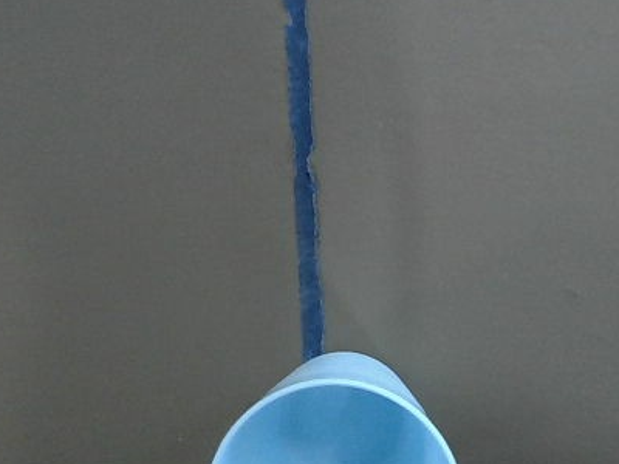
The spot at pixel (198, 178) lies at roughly 297 millimeters from the camera.
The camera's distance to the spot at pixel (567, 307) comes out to 286 millimeters.
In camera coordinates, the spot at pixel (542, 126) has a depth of 282 millimeters.
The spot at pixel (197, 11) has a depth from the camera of 293 millimeters.
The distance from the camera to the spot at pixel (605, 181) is 281 millimeters.
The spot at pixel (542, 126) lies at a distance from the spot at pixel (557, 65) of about 25 millimeters.
